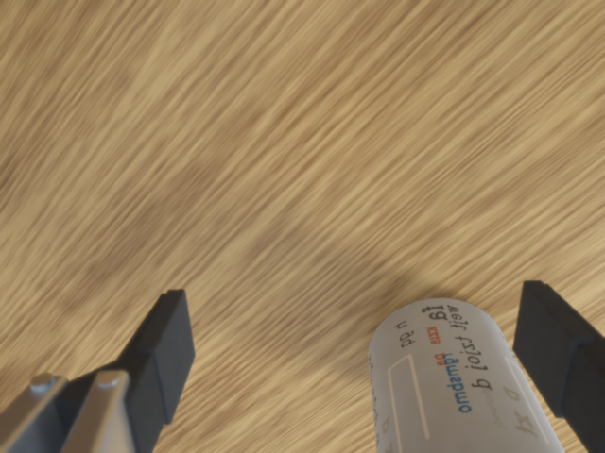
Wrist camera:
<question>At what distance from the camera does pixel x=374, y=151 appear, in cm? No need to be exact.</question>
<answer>22 centimeters, roughly.</answer>
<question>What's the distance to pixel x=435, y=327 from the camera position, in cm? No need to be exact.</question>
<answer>It's 22 centimeters away.</answer>
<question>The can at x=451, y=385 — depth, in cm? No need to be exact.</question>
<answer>Roughly 19 centimeters.</answer>
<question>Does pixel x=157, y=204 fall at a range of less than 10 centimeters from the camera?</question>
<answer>no</answer>
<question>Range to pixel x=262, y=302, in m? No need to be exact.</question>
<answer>0.26 meters from the camera.</answer>
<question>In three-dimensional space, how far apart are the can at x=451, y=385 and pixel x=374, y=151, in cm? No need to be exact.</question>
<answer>It's about 11 centimeters.</answer>
